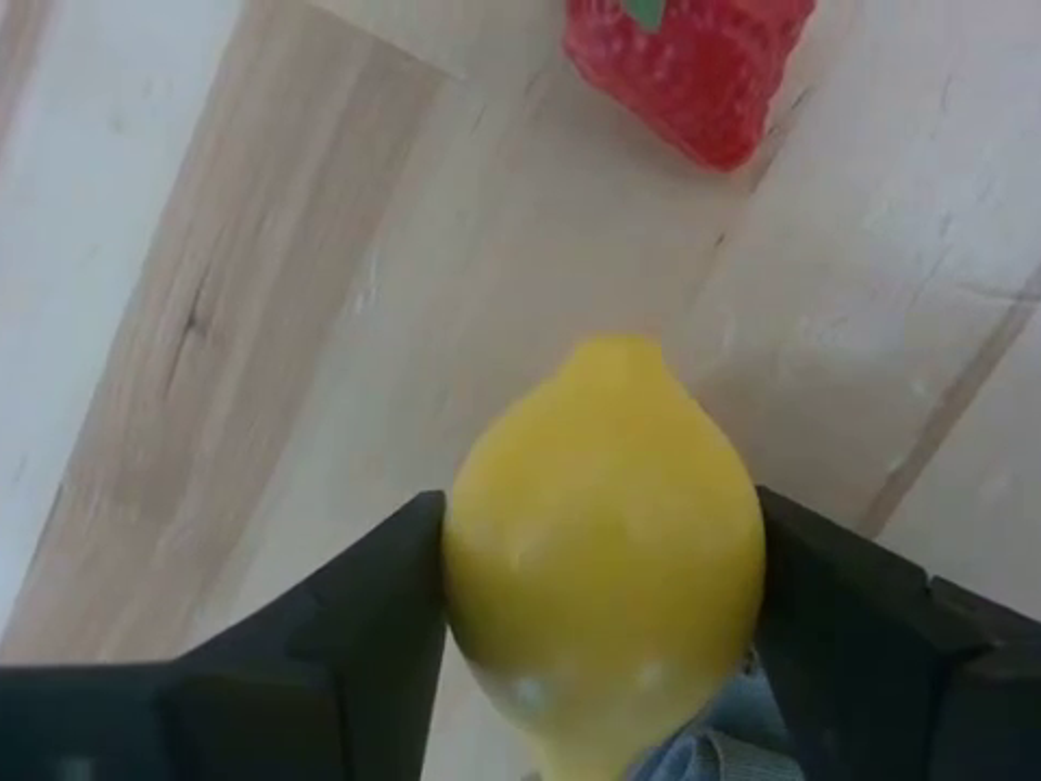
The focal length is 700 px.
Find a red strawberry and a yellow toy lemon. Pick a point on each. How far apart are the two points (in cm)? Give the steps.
Red strawberry: at (692, 74), depth ≈ 8.9 cm
Yellow toy lemon: at (601, 541), depth ≈ 7.9 cm
Gap in the image plane ≈ 5.8 cm
Depth gap = 8.9 - 7.9 = 1.0 cm
Total distance = sqrt(gap in the image plane^2 + depth gap^2) = sqrt(5.8^2 + 1.0^2) = 5.9 cm
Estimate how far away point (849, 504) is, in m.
0.11
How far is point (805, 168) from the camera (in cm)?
10.5
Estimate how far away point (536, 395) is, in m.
0.09
